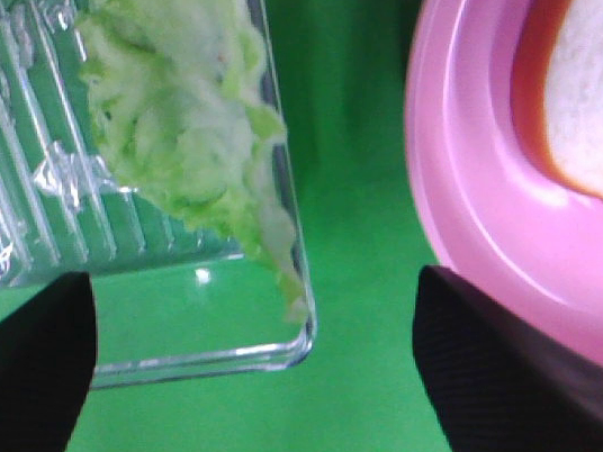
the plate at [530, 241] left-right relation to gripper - right
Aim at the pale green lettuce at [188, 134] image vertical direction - up
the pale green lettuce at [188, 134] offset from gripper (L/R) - left 2.0 centimetres
